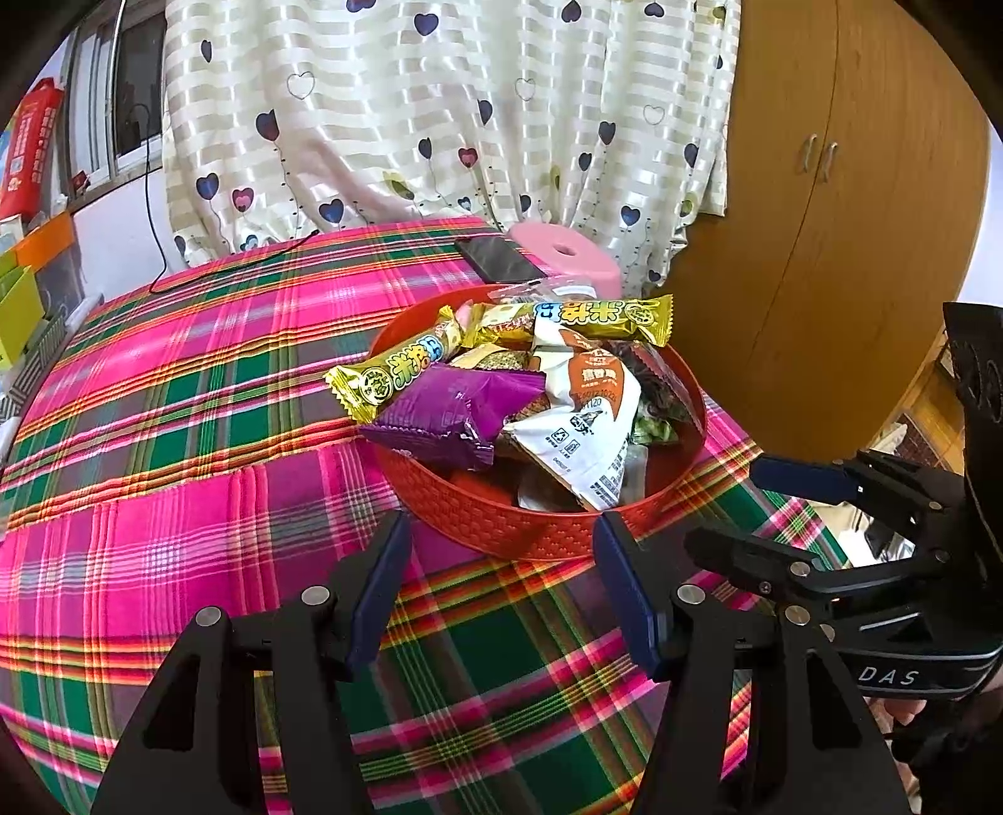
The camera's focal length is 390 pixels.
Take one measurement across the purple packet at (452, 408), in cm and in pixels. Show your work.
Physical span ≈ 4.5 cm
Opposite edges: (447, 468), (456, 367)
Span in pixels = √((456 - 447)² + (468 - 367)²) = 101 px
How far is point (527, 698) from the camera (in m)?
0.144
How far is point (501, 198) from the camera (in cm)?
74.3
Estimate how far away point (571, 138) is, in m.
0.643
